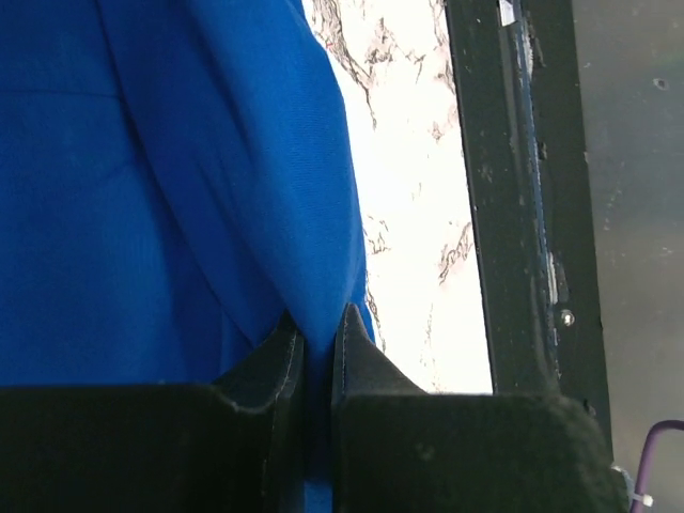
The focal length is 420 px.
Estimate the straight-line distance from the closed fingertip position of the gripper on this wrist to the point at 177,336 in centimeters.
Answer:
5.5

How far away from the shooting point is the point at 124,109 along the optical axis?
0.463 feet

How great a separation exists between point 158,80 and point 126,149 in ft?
0.091

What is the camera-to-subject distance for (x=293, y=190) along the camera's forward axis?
10.9cm

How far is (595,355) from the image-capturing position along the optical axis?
31.9 centimetres

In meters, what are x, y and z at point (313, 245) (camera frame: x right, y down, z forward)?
(-0.008, -0.004, 0.111)

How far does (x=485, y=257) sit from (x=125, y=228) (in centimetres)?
19.4

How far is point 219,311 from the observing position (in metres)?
0.157

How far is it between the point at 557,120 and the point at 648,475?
32.0 centimetres

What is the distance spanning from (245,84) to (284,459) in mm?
88

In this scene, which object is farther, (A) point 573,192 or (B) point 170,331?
(A) point 573,192

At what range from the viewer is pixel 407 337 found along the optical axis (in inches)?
8.67

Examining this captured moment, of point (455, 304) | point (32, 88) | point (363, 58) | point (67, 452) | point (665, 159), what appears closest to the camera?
point (67, 452)

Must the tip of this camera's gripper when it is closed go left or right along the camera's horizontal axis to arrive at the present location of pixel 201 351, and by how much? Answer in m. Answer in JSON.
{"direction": "left", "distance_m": 0.047}

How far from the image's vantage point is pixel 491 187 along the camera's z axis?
25.3 cm

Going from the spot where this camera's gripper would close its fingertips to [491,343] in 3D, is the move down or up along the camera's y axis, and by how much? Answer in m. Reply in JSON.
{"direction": "down", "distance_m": 0.032}

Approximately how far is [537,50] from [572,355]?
0.695ft

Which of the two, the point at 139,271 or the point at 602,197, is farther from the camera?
the point at 602,197

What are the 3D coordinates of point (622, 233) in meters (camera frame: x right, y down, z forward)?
(0.226, -0.023, 0.337)

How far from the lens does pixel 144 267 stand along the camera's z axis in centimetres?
14.5

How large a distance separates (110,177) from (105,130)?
0.61 inches

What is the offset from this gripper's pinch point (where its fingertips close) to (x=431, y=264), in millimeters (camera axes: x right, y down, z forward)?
(53, -17, 79)

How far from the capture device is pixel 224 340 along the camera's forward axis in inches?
6.02

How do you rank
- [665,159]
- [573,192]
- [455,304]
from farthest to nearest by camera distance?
[665,159] → [573,192] → [455,304]

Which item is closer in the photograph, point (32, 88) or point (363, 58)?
point (32, 88)

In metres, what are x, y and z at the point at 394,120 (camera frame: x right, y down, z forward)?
(0.026, -0.072, 0.213)

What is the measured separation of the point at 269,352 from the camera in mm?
99
